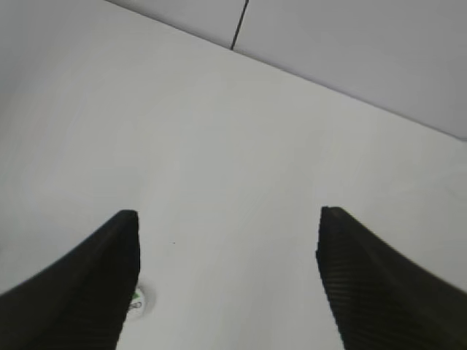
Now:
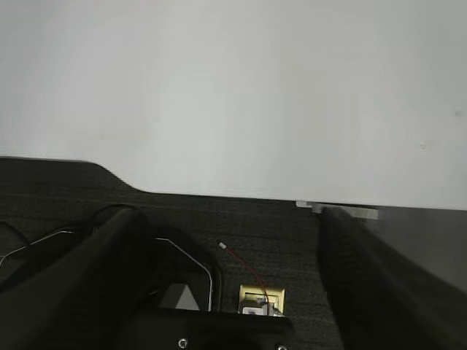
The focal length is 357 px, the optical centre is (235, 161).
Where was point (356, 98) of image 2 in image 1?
out of view
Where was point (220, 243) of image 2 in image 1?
out of view
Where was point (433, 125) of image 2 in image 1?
out of view
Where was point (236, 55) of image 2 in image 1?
out of view
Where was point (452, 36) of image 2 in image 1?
out of view
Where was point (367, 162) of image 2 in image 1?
out of view
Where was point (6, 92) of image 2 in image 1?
out of view
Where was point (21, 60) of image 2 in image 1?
out of view
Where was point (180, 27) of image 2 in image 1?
out of view
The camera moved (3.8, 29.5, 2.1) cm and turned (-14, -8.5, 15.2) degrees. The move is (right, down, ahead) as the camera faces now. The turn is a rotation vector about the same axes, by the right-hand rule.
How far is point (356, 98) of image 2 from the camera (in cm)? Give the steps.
In image 1: out of view, so can't triangulate
Estimated depth: about 32.5 cm
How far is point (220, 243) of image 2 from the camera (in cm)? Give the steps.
In image 1: out of view, so can't triangulate
Estimated depth: about 93.3 cm
